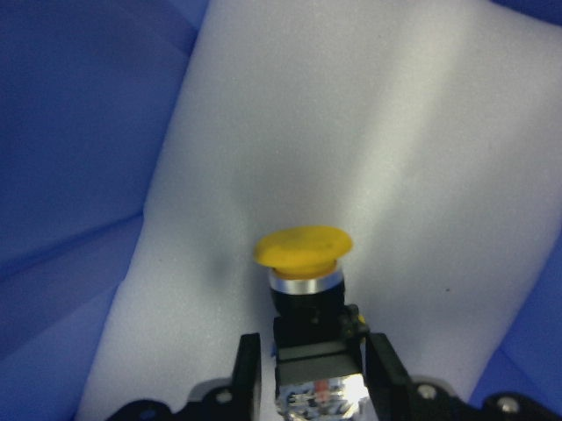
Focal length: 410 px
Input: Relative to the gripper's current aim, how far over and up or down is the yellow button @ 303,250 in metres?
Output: left by 0.004 m and up by 0.041 m
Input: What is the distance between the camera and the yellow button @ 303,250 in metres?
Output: 0.162 m
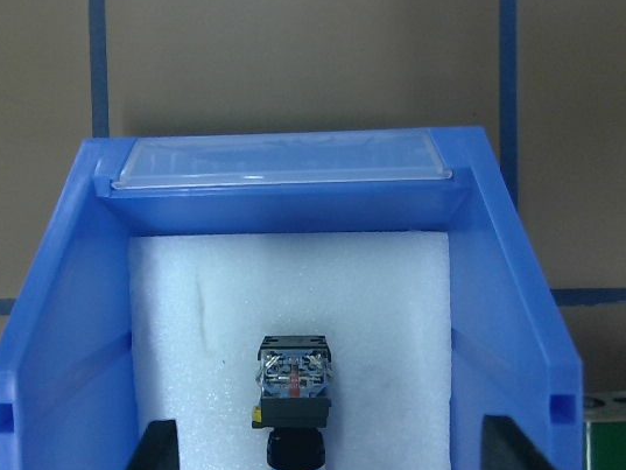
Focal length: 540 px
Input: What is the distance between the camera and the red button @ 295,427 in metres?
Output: 0.262 m
